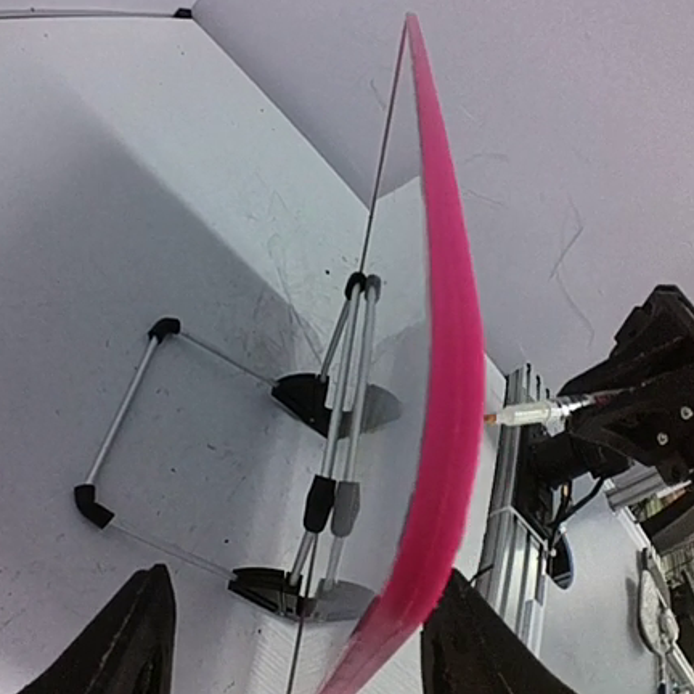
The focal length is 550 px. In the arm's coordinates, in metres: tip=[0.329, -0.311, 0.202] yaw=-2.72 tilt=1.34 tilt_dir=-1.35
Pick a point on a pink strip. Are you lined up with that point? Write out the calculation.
Pink strip: pixel (436, 524)
Where the gripper would land, going straight down: (28, 663)
Gap right in the image ≈ -0.017 m, after correcting for the viewing angle (in raw pixels, the point is right of the landing spot)
Gap up in the image ≈ -0.007 m, after correcting for the viewing angle (in raw pixels, the point is above the landing spot)
Image right, in the arm's axes = (cos(yaw), sin(yaw)) = (cos(-2.72), sin(-2.72)) = (-0.912, -0.409)
Image up, in the arm's axes = (-sin(yaw), cos(yaw)) = (0.409, -0.912)
Move = gap right × image right + gap up × image up = -0.017 × (-0.912, -0.409) + (-0.007) × (0.409, -0.912) = (0.013, 0.013) m
Goal = tip + move = (0.329, -0.311) + (0.013, 0.013) = (0.342, -0.298) m
Length of the move = √(0.013² + 0.013²) = 0.018 m
Lined up (within 0.02 m)? 0.018 < 0.02, so yes
